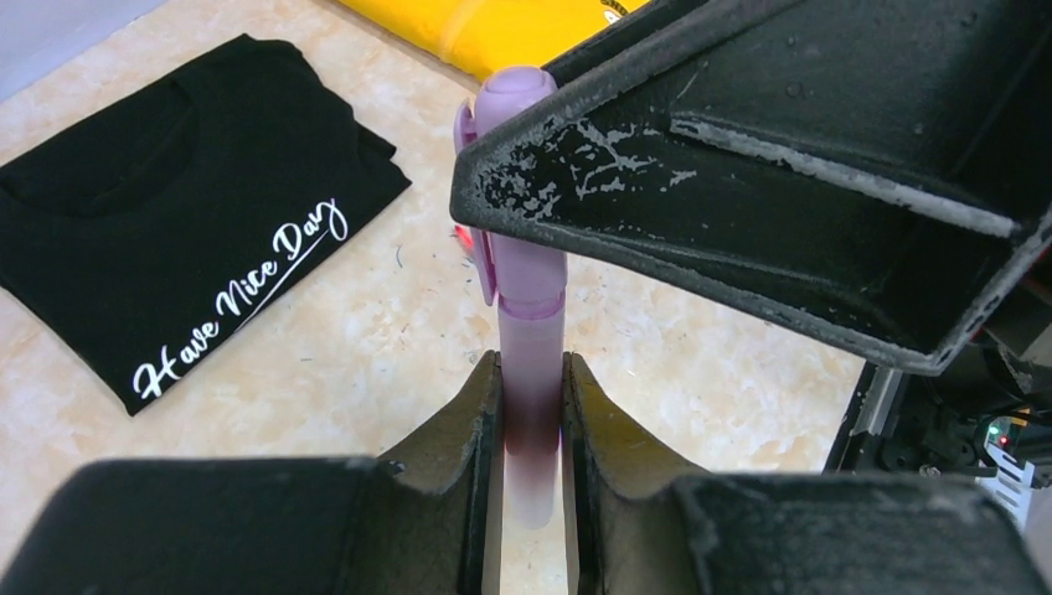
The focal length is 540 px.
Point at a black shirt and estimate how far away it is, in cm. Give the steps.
Location: (191, 197)
Endpoints: (38, 316), (320, 81)
Span in the image = √((320 - 38)² + (316 - 81)²) = 367 px
True span ≈ 26.2 cm
Distance = focal length · true span / span in the image = 540 · 26.2 / 367 = 38.6 cm
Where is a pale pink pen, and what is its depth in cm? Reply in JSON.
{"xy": [520, 265], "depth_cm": 10.1}
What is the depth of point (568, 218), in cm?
8.8
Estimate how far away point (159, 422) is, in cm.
35.4
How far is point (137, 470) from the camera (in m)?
0.035
